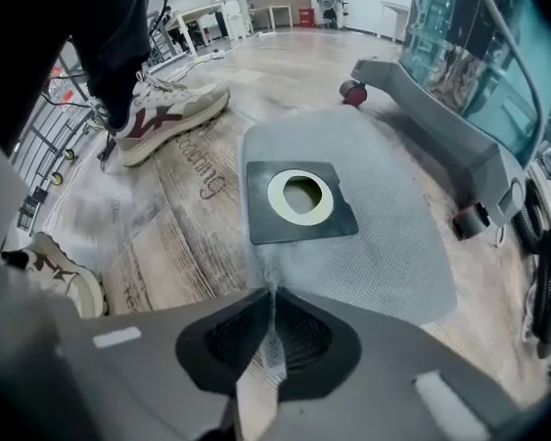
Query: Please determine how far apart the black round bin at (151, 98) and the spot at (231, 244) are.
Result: I don't see a black round bin.
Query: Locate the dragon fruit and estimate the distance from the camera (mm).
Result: I can't spot any dragon fruit.
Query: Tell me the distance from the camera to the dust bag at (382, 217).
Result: 148 mm
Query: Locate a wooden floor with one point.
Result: (196, 237)
